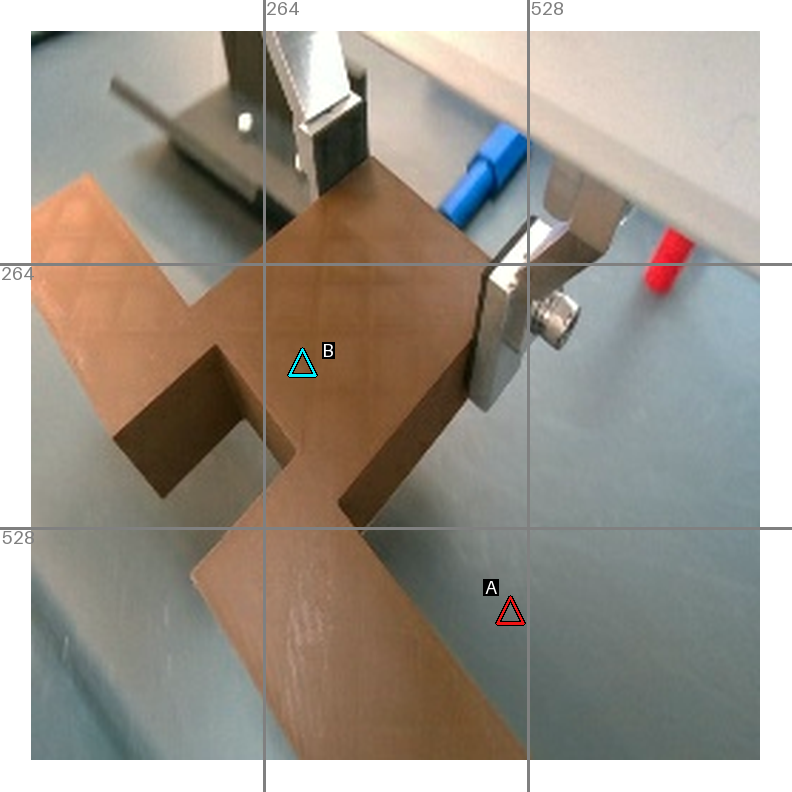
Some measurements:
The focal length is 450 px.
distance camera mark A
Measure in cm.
16.6 cm
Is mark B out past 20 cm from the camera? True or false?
False
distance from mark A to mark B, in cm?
10.6 cm
